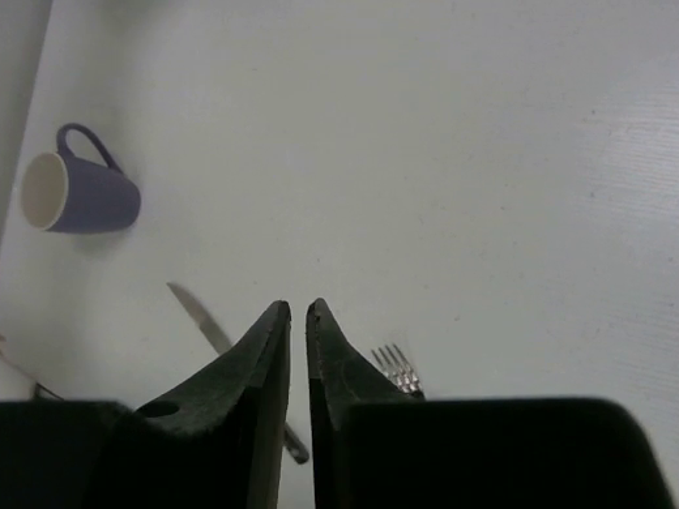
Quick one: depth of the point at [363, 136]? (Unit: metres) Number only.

0.447

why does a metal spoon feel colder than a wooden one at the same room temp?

Metal conducts heat away from your hand faster than wood does.

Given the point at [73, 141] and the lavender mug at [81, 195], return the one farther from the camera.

point at [73, 141]

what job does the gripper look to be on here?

probably picking up tableware

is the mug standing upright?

no, it's on its side

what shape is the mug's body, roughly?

roughly cylindrical

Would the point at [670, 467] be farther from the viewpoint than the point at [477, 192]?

nope

